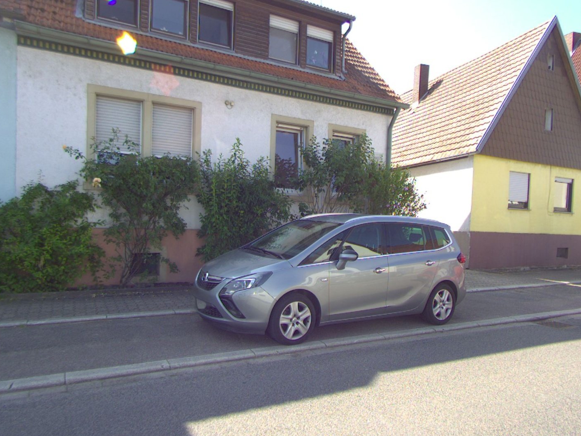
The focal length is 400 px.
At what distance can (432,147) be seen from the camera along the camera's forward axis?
1501cm

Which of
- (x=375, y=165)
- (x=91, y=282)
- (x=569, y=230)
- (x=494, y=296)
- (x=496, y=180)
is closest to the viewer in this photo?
(x=91, y=282)

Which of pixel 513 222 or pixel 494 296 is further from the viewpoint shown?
pixel 513 222

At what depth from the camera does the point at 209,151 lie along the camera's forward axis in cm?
889

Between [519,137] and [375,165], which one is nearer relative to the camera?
[375,165]

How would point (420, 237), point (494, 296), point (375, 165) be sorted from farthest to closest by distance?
point (375, 165), point (494, 296), point (420, 237)

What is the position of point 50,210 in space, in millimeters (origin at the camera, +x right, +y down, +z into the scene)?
(-4230, -134, 6905)

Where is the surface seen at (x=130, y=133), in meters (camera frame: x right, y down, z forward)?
(-3.29, -1.66, 8.18)

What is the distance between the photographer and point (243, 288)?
15.7ft

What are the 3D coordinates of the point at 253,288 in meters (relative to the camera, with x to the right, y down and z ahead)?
(-0.45, 0.81, 4.83)

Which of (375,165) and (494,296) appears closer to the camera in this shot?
(494,296)

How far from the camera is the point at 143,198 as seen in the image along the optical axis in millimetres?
7671

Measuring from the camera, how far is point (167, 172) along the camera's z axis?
321 inches

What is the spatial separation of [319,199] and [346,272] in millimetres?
5049

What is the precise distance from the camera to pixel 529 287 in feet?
33.5

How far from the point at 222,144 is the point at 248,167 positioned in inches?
30.7

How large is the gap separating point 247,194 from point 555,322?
598 cm

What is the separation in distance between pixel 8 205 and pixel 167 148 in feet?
10.4

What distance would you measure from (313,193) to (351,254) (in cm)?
419

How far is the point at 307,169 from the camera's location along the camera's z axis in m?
10.2

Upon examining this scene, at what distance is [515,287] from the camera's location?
10.2m

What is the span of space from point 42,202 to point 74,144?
1.22 meters

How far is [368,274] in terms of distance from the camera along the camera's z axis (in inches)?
221
